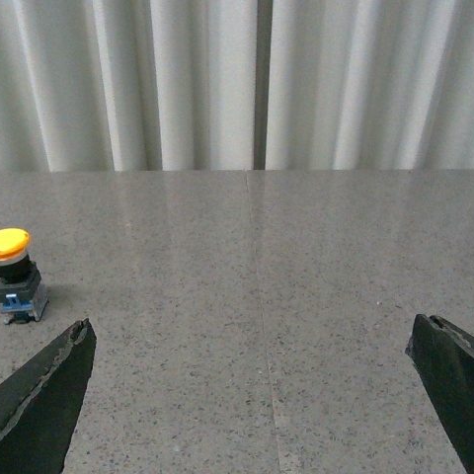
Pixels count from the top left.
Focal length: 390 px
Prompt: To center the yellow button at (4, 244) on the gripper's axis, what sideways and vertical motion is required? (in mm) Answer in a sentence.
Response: The in-plane displacement from the gripper axis to the yellow button at (4, 244) amounts to 171 millimeters to the left and 87 millimeters down.

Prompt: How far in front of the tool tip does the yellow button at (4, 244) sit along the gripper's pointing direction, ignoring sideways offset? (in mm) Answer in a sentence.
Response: In the gripper's forward direction, the gap from the tips to the yellow button at (4, 244) measures 190 millimeters.

